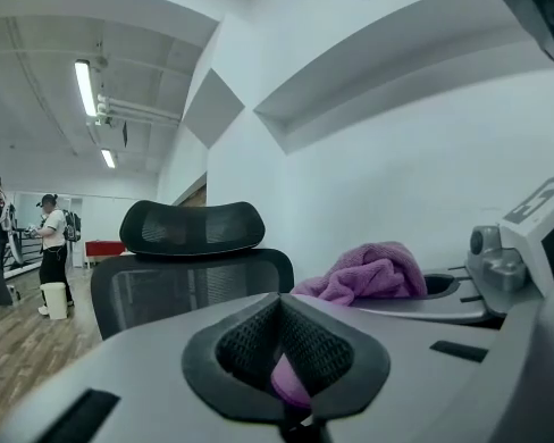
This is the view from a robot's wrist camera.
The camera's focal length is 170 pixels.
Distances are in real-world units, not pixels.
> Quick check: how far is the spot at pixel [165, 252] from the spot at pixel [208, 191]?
49.5 cm
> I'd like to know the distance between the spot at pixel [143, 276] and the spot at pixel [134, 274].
2.4 cm
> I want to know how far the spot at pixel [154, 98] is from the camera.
199.1 cm
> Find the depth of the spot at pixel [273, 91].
47.2 cm
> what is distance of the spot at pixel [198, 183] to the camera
125.0 cm
